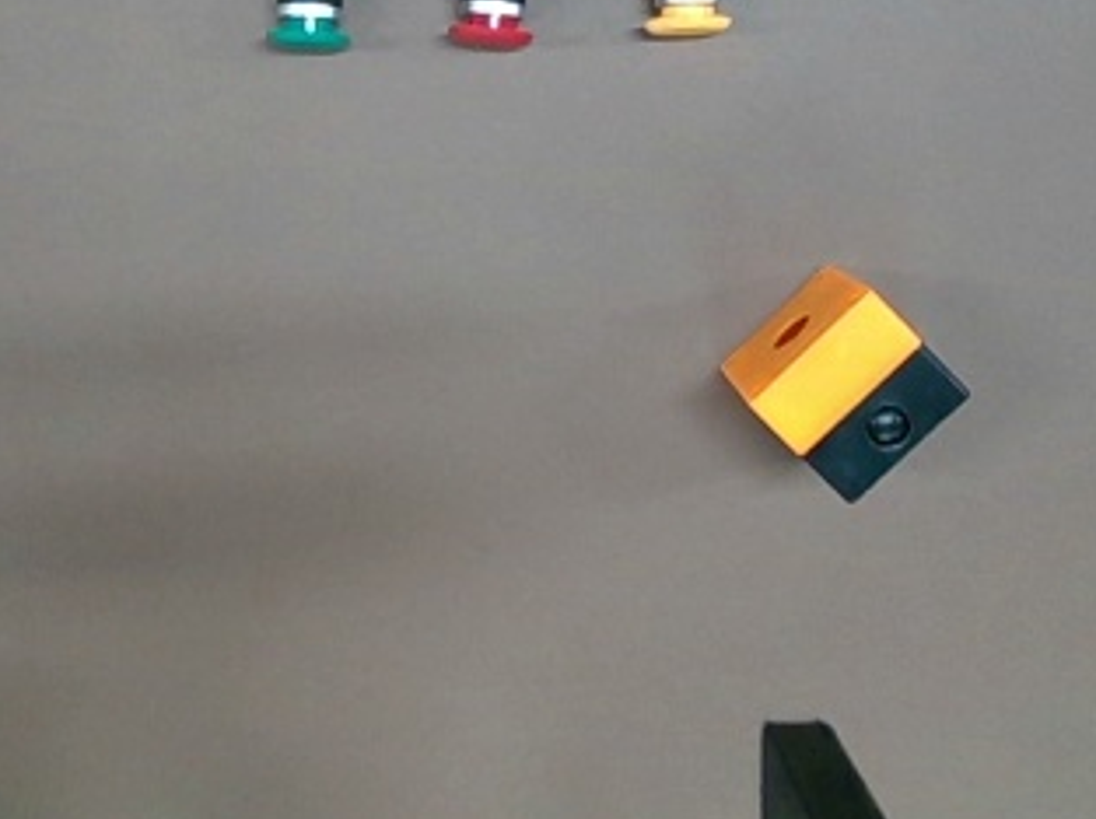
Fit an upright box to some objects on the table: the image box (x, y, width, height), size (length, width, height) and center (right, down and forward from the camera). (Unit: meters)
1. orange and black block: [721, 266, 245, 234], [0.073, 0.072, 0.082], [0.127, -0.018, 0.627] m

